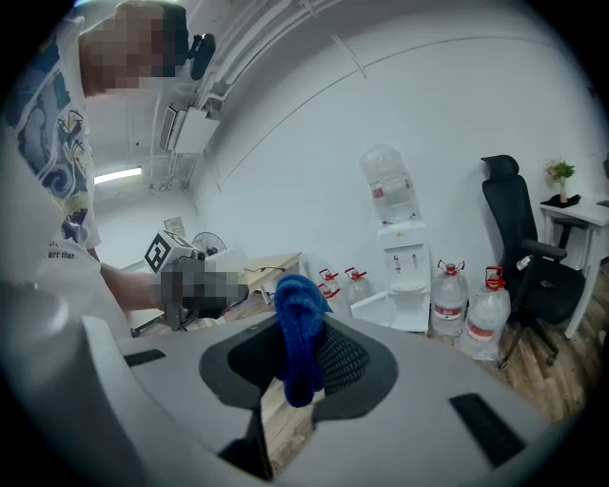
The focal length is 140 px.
| distance from camera to the surface at (x=358, y=245) | 4.1 ft |
| distance from camera to the blue cloth at (x=300, y=333) | 0.3 ft |
| distance from camera to the surface at (x=284, y=185) | 5.0 ft |
| distance from camera to the surface at (x=204, y=185) | 8.8 ft |
| distance from camera to the surface at (x=424, y=318) | 2.7 ft |
| distance from camera to the surface at (x=329, y=217) | 4.3 ft |
| camera-nearest of the surface at (x=214, y=143) and the surface at (x=265, y=335) | The surface at (x=265, y=335) |
